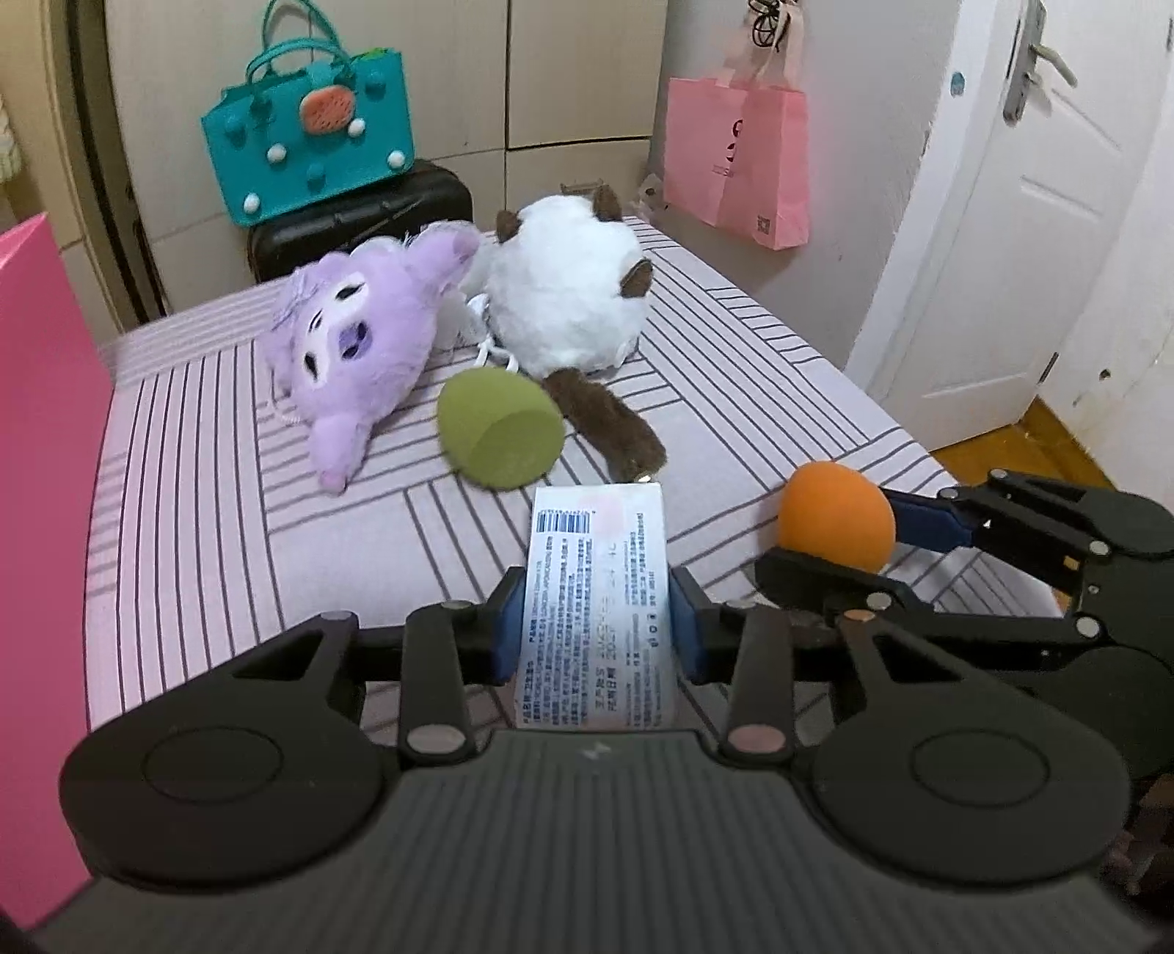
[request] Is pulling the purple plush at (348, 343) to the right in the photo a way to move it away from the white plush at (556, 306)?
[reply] No.
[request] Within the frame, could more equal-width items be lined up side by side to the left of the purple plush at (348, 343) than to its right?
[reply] No.
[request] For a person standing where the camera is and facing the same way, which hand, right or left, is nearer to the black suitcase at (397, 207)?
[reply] Left.
